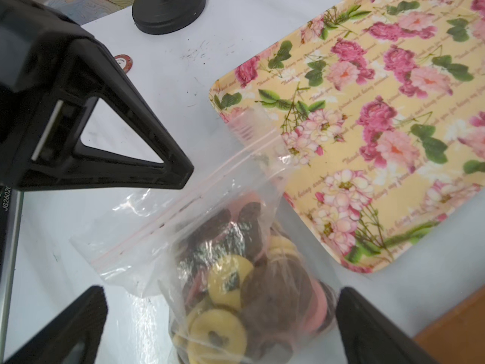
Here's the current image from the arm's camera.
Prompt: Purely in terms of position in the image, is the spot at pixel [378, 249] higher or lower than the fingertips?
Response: higher

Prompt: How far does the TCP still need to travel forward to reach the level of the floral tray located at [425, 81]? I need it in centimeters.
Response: 18.2 centimeters

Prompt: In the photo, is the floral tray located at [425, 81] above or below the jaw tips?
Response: above

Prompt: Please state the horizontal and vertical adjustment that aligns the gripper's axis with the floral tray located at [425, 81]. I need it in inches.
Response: right by 7.5 inches, up by 1.8 inches

